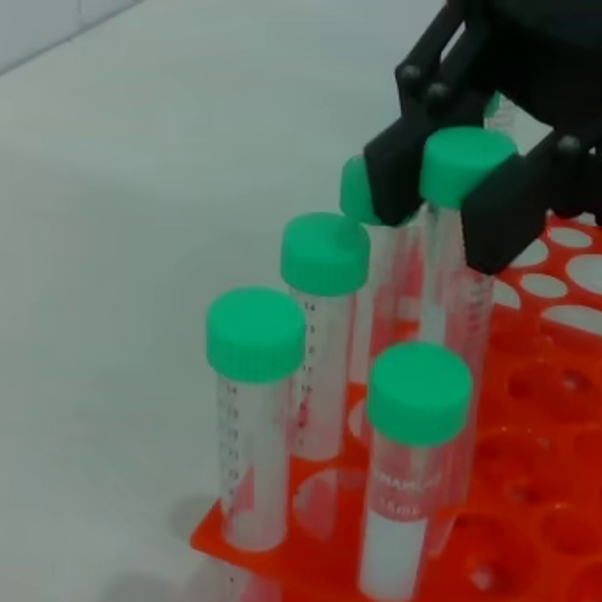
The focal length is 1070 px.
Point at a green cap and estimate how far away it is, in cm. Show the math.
Location: (419, 398)
Edge pixels: (368, 394), (470, 394)
Size in pixels = 470 − 368 = 102 px
Actual size ≈ 2.0 cm
Depth = focal length × actual size / size in pixels = 1070 × 2.0 / 102 = 21.0 cm
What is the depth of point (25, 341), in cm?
39.6
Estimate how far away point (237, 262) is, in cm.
45.1
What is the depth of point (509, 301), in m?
0.381
